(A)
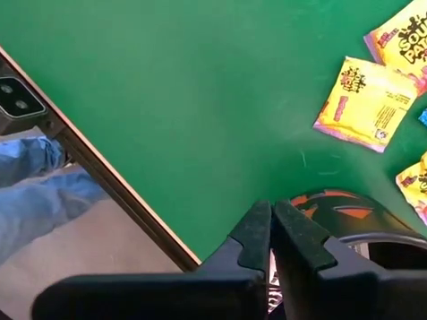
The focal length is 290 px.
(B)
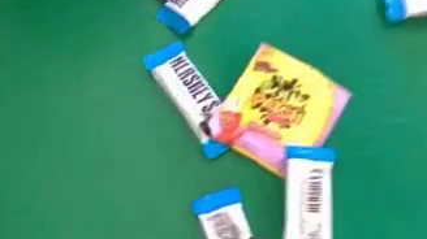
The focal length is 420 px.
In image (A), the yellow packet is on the right.
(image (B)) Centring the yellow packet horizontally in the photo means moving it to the left.
